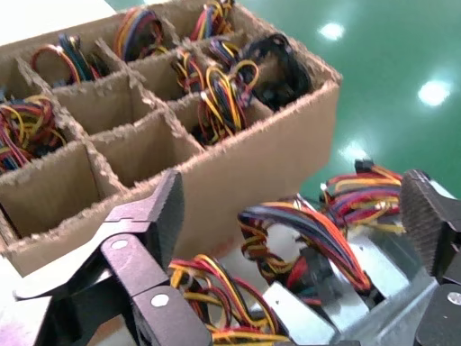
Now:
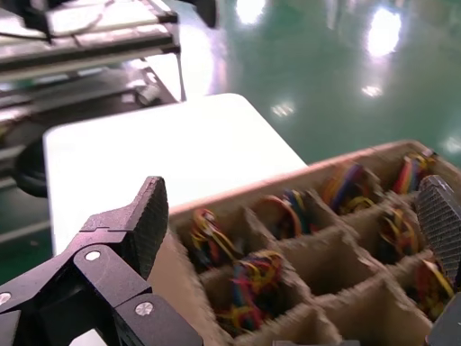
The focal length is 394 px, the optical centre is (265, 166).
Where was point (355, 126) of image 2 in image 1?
hidden
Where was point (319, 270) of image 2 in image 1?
[112, 119]
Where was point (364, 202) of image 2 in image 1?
[156, 49]
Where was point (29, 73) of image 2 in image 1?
out of view
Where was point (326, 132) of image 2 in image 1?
hidden
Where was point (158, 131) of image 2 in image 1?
out of view
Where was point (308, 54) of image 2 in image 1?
out of view
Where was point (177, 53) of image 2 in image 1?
out of view
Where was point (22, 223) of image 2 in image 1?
out of view
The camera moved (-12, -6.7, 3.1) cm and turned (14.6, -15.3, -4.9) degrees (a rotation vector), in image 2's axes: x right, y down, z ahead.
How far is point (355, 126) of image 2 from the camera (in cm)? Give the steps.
In image 1: hidden, so can't triangulate
Estimated depth ≈ 247.9 cm
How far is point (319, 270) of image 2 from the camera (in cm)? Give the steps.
In image 1: (112, 119)
Lens distortion: small
Corrected for the turn = (112, 119) rotated by (-14.6, 15.3, 4.9) degrees = (225, 212)
Parallax in x = 225 - 319 = -94 px
Pixels from centre = 225 - 265 = -40 px
Depth = (focal length * move right - pixels from centre * move ahead) / parallax = (394 * (-12) - (-40) * 3.1) / (-94) = (-4728 - (-124)) / (-94) = -4604 / (-94) = 49.0 cm
